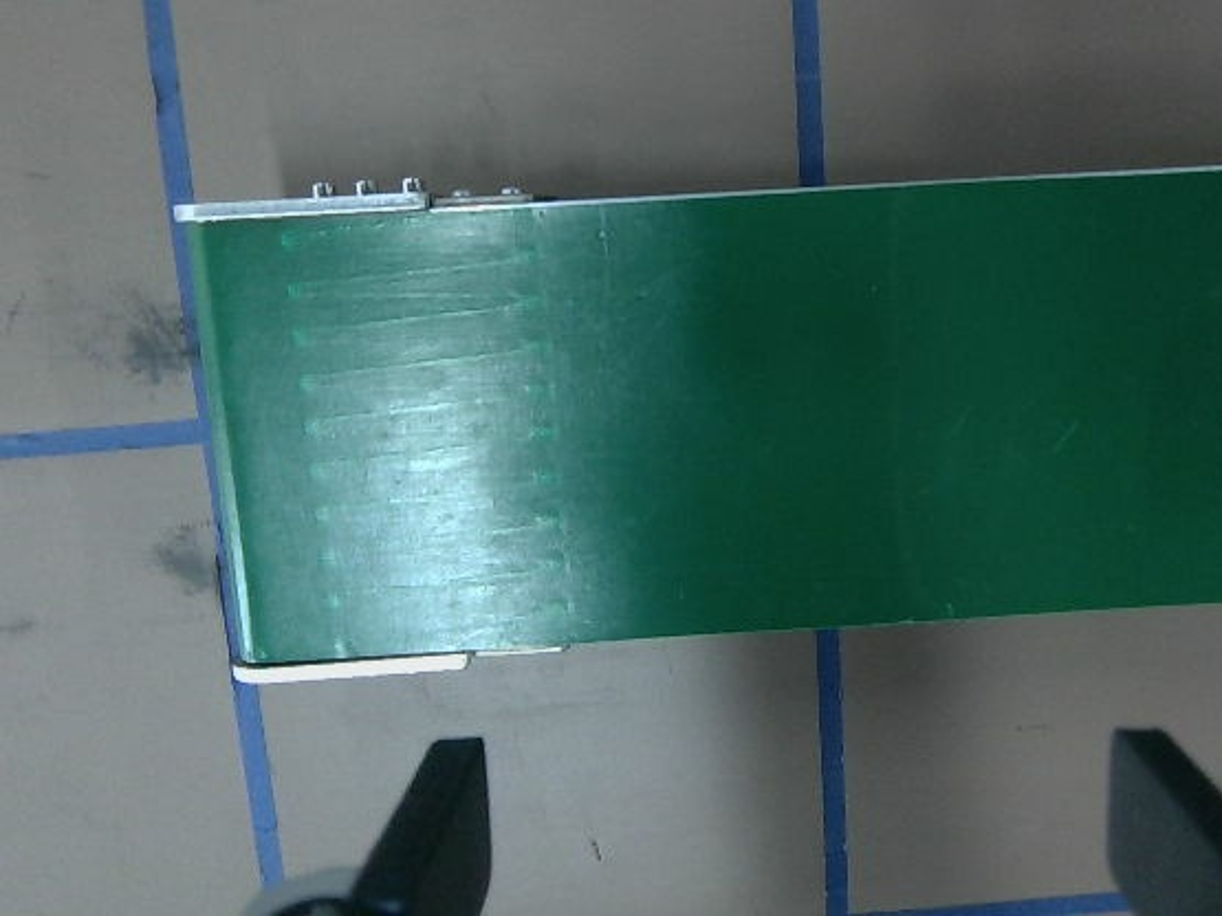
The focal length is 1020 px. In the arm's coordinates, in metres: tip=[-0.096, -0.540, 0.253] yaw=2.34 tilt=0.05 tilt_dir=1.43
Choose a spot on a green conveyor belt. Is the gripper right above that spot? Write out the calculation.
Green conveyor belt: at (569, 421)
Going straight down, the gripper lands at: (731, 482)
Offset right in the image ≈ -0.055 m
Offset up in the image ≈ 0.021 m
Image right, in the arm's axes = (cos(yaw), sin(yaw)) = (cos(2.34), sin(2.34)) = (-0.696, 0.718)
Image up, in the arm's axes = (-sin(yaw), cos(yaw)) = (-0.718, -0.696)
Move = offset right × image right + offset up × image up = -0.055 × (-0.696, 0.718) + 0.021 × (-0.718, -0.696) = (0.023, -0.054) m
Goal = tip + move = (-0.096, -0.540) + (0.023, -0.054) = (-0.073, -0.594) m
Length of the move = √(0.023² + (-0.054)²) = 0.059 m
Lined up (within 0.02 m)? 0.059 ≥ 0.02, so no
